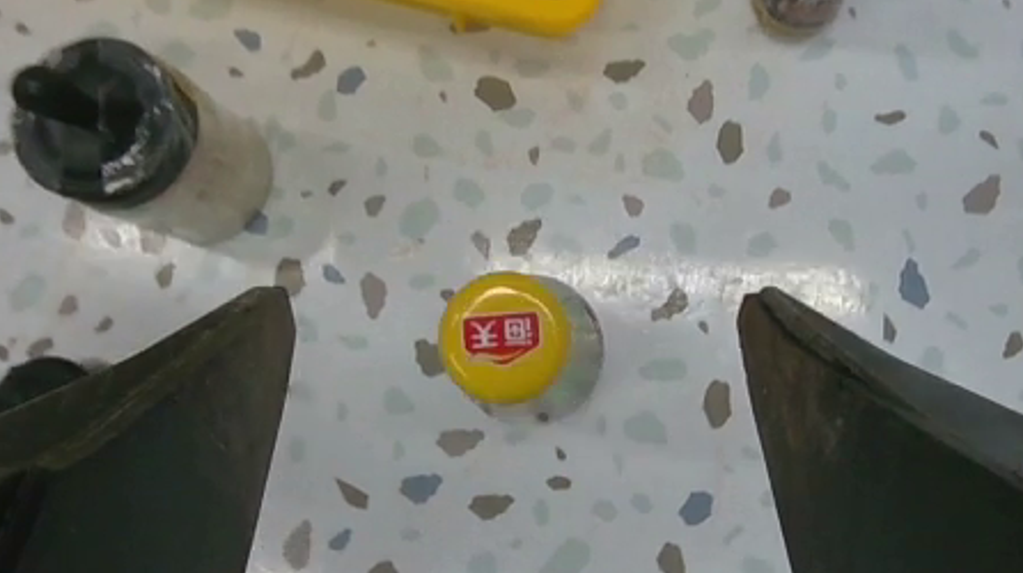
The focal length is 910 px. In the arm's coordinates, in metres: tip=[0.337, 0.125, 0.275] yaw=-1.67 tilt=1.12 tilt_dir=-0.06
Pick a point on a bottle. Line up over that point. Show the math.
Bottle: at (118, 136)
Spot straight below the gripper: (538, 343)
Offset right in the picture ~ -0.156 m
Offset up in the picture ~ 0.081 m
Picture right, in the arm's axes = (cos(yaw), sin(yaw)) = (cos(-1.67), sin(-1.67)) = (-0.099, -0.995)
Picture up, in the arm's axes = (-sin(yaw), cos(yaw)) = (0.995, -0.099)
Move = offset right * picture right + offset up * picture up = -0.156 * (-0.099, -0.995) + 0.081 * (0.995, -0.099) = (0.096, 0.147) m
Goal = tip + move = (0.337, 0.125) + (0.096, 0.147) = (0.433, 0.272) m
Length of the move = sqrt(0.096**2 + 0.147**2) = 0.176 m
Lined up before the move (within 0.02 m)? 0.176 >= 0.02, so no
